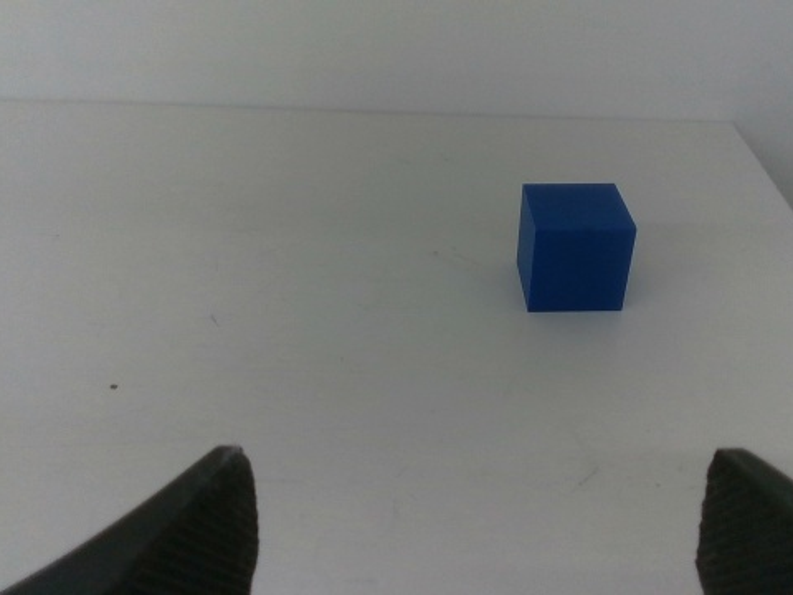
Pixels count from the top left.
(1) Fingertips to the blue cube: how far (millimetres)?
Solution: 273 millimeters
